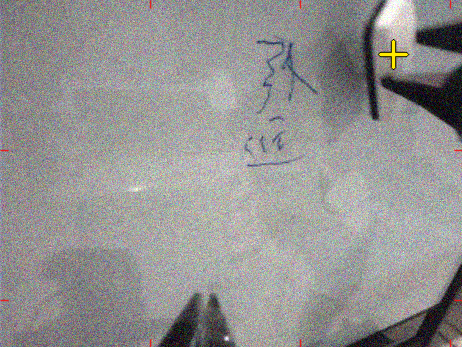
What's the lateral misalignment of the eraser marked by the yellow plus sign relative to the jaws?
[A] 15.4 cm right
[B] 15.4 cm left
[A]
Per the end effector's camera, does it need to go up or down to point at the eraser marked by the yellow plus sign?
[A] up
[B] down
[A]
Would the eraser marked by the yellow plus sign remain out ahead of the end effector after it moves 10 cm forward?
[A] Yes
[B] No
[A]
